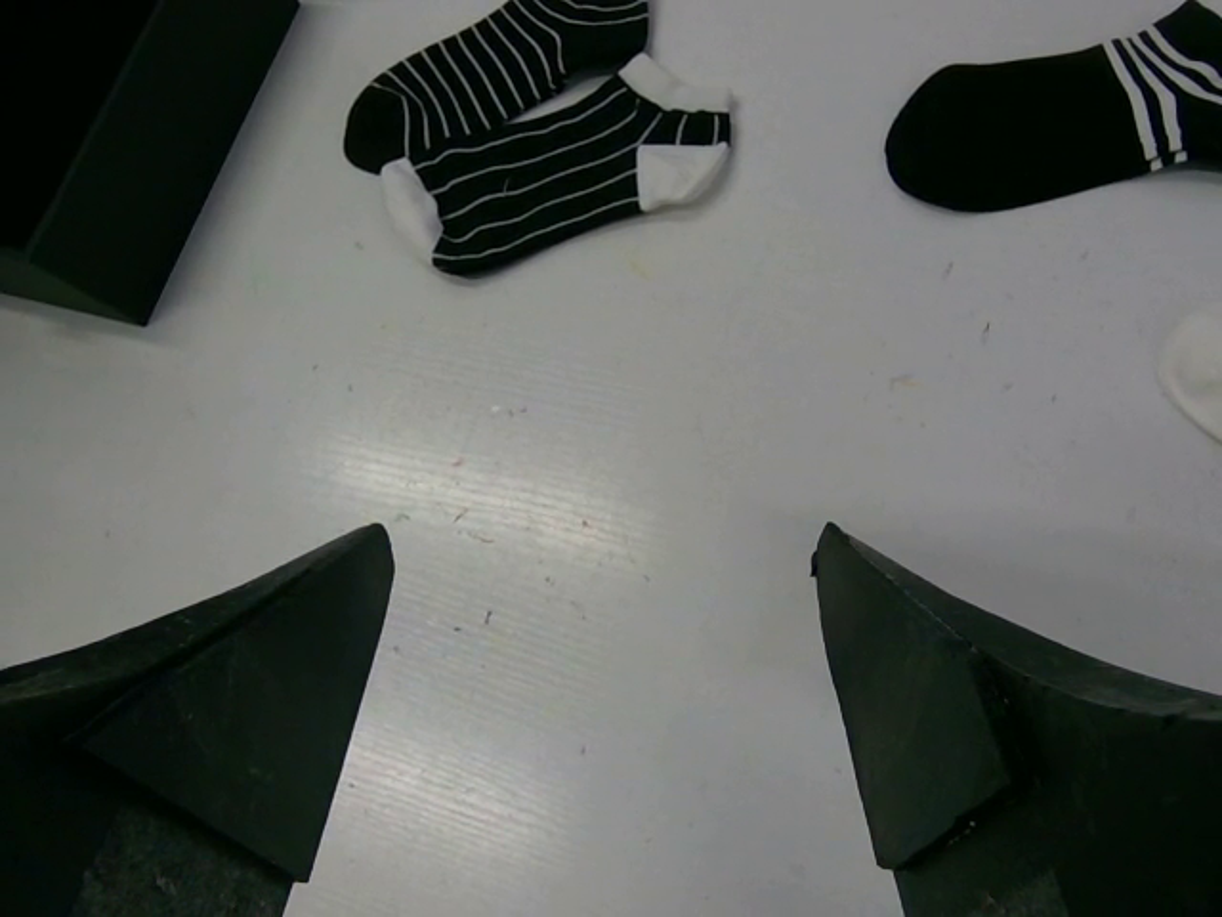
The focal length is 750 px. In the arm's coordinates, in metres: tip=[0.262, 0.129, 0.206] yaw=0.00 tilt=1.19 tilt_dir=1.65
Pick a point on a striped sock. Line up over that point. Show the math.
Striped sock: pixel (485, 201)
Spot straight below the gripper: (699, 628)
Error right in the image: about -0.109 m
Error up in the image: about 0.226 m
Image right, in the arm's axes = (cos(yaw), sin(yaw)) = (cos(0.00), sin(0.00)) = (1.000, 0.000)
Image up, in the arm's axes = (-sin(yaw), cos(yaw)) = (0.000, 1.000)
Move = error right * image right + error up * image up = -0.109 * (1.000, 0.000) + 0.226 * (0.000, 1.000) = (-0.109, 0.226) m
New position = tip + move = (0.262, 0.129) + (-0.109, 0.226) = (0.153, 0.355) m
Distance to move = sqrt((-0.109)^2 + 0.226^2) = 0.251 m
Lined up before moving (within 0.02 m)? 0.251 >= 0.02, so no
